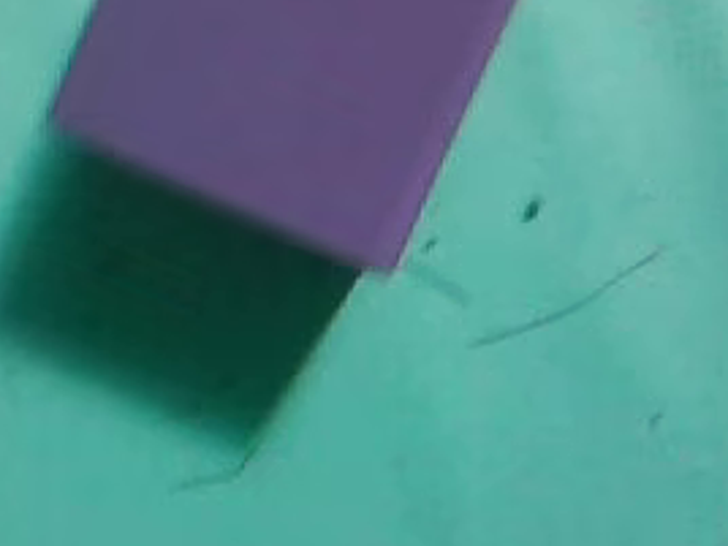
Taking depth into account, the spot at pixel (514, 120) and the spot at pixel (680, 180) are 3.1 cm apart.
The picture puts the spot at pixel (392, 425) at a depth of 24.7 cm.
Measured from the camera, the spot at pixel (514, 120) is 24.7 cm away.
